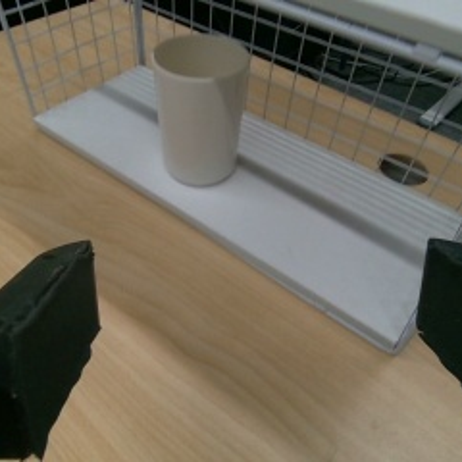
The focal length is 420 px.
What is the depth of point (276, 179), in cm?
37.3
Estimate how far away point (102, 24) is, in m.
0.612
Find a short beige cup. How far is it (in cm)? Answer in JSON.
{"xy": [199, 108], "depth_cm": 29.8}
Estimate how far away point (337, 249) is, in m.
0.323
